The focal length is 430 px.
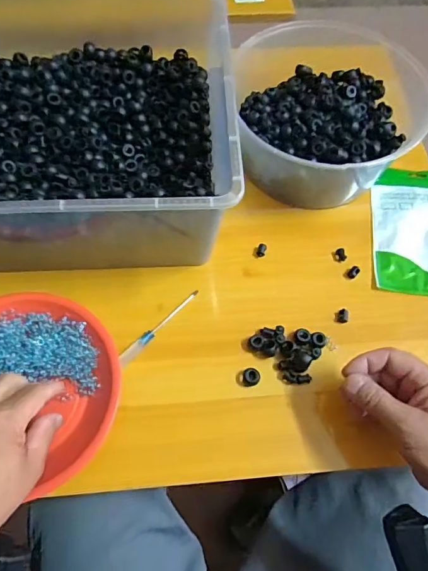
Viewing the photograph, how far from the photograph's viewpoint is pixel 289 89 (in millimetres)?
541

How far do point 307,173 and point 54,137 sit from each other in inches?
11.08

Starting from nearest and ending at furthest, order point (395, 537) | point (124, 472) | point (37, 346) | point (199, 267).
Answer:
1. point (395, 537)
2. point (124, 472)
3. point (37, 346)
4. point (199, 267)

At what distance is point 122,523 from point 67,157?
0.386m

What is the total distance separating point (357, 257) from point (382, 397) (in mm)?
188

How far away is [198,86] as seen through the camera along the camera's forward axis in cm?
52.0

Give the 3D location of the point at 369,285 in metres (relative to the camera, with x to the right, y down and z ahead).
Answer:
(0.174, 0.000, 0.481)

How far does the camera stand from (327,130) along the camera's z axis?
0.487 meters

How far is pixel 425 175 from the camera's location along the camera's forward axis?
1.786 ft

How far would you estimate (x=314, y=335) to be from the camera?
17.50 inches

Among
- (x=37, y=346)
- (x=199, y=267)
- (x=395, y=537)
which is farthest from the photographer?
(x=199, y=267)

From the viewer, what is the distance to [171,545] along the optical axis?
43.4 cm

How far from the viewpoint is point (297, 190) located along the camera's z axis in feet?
1.615

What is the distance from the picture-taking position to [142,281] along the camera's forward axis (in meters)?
0.478

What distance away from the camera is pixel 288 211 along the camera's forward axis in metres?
0.509

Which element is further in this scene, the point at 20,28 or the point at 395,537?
the point at 20,28

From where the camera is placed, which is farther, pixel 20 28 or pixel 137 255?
pixel 20 28

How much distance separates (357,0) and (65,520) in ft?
5.780

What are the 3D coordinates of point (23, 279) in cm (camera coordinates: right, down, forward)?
(-21.2, -0.7, 47.4)

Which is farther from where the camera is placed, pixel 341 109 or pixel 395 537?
pixel 341 109

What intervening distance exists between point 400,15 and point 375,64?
4.163 ft

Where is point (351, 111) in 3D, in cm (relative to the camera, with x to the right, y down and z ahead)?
(15.6, -19.6, 49.5)

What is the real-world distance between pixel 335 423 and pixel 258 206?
255 mm
